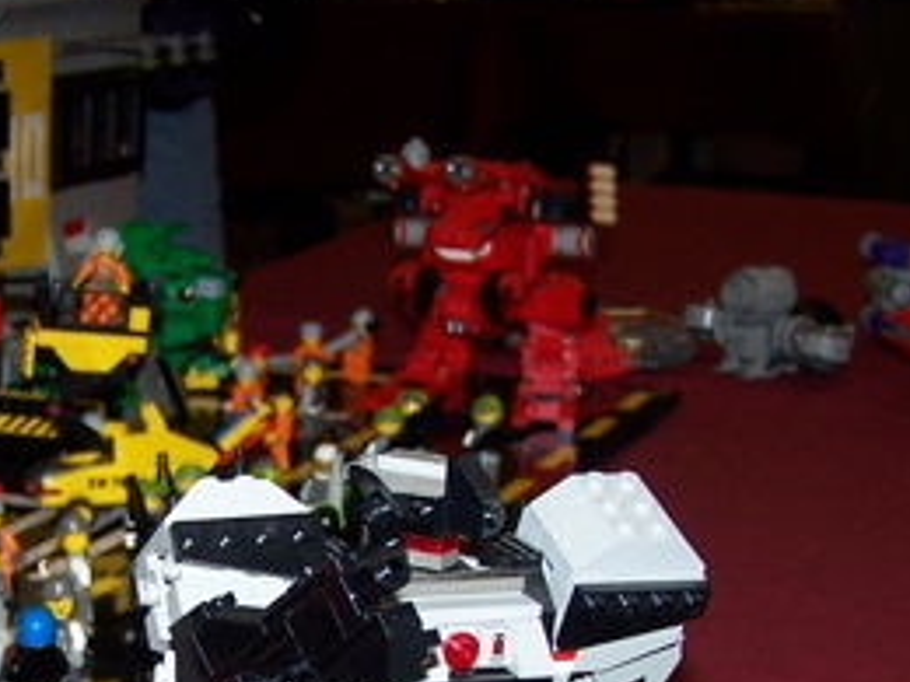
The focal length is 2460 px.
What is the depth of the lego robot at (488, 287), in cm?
139.1
